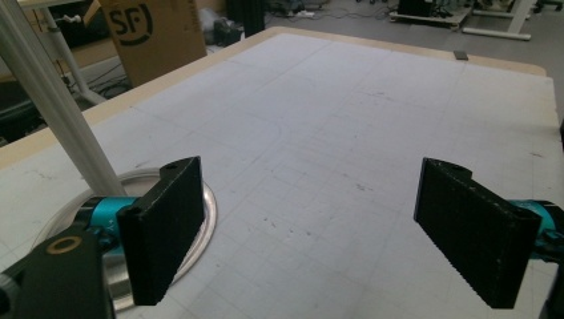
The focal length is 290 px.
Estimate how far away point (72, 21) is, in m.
1.542
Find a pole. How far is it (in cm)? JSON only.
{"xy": [53, 106], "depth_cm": 17.1}
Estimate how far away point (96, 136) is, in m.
0.364
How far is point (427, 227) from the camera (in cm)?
9.5
